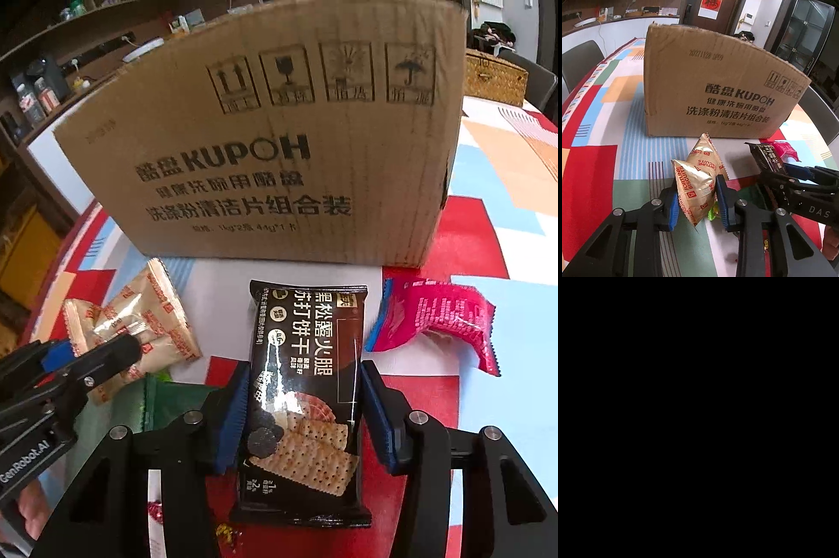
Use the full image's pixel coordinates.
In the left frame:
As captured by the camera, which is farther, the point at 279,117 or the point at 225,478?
the point at 225,478

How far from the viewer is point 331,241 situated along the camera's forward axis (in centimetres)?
15.0

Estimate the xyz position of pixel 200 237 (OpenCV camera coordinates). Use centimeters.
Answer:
(-5.5, -2.9, 17.7)

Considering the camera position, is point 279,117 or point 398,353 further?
point 398,353

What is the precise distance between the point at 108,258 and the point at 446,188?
1.040 ft

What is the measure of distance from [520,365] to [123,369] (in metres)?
0.229

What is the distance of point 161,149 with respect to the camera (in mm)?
115

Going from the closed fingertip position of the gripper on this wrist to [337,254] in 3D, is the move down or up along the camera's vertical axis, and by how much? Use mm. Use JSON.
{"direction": "up", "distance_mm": 60}

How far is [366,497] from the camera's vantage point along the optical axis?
0.309 ft

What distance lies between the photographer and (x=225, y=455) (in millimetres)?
68

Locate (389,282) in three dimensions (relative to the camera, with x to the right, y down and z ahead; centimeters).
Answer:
(6.9, 0.1, 15.5)

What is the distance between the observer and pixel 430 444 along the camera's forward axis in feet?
0.181

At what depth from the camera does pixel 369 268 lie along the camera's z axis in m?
0.165

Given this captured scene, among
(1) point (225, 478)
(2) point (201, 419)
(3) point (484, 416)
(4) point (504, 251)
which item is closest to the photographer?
(2) point (201, 419)

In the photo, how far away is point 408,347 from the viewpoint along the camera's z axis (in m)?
0.132

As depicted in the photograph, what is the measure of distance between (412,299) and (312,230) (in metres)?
0.066

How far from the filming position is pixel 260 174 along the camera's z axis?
11.9cm

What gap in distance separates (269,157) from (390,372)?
0.407 ft

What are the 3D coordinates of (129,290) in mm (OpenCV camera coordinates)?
(-92, 6, 144)

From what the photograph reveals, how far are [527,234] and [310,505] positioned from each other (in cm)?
24.2

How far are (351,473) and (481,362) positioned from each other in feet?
0.255

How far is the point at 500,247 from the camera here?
145 millimetres

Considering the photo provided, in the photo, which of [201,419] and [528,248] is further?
[528,248]

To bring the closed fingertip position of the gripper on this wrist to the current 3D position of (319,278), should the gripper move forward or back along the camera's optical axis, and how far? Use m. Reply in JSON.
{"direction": "forward", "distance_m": 0.045}

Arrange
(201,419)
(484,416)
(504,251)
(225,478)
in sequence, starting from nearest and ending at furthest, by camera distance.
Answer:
(201,419) → (484,416) → (225,478) → (504,251)

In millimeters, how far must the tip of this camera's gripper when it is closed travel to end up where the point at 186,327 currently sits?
74

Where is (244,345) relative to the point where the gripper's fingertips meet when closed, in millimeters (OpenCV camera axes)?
(-35, -4, 34)
